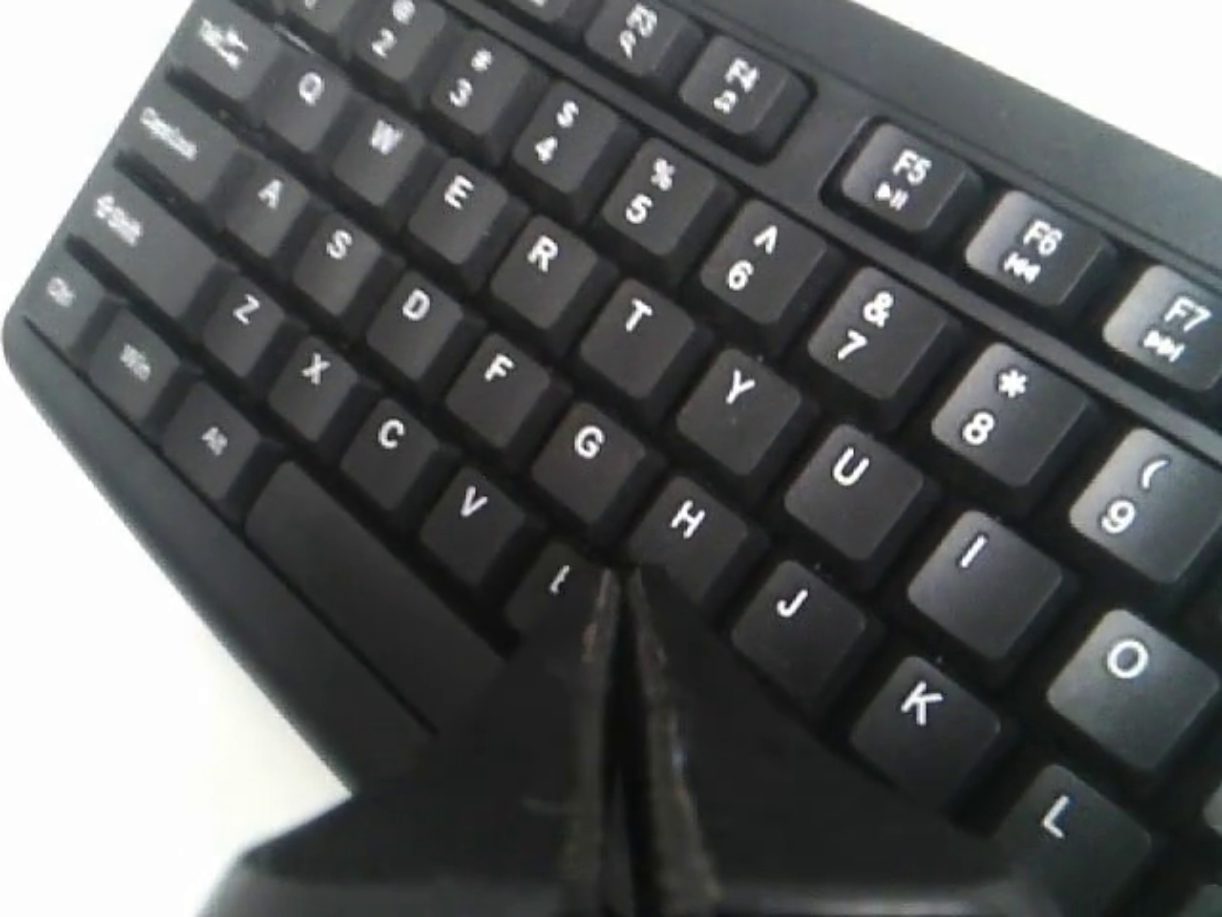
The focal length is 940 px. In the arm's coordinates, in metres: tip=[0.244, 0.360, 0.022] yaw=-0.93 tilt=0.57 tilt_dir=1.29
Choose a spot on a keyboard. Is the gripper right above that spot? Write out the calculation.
Keyboard: at (430, 310)
Where the gripper would land: (652, 668)
Gap right in the image ≈ -0.040 m
Gap up in the image ≈ 0.053 m
Image right, in the arm's axes = (cos(yaw), sin(yaw)) = (cos(-0.93), sin(-0.93)) = (0.598, -0.802)
Image up, in the arm's axes = (-sin(yaw), cos(yaw)) = (0.802, 0.598)
Move = gap right × image right + gap up × image up = -0.040 × (0.598, -0.802) + 0.053 × (0.802, 0.598) = (0.019, 0.064) m
Goal = tip + move = (0.244, 0.360) + (0.019, 0.064) = (0.263, 0.424) m
Distance to move = √(0.019² + 0.064²) = 0.067 m
Lined up (within 0.02 m)? 0.067 ≥ 0.02, so no
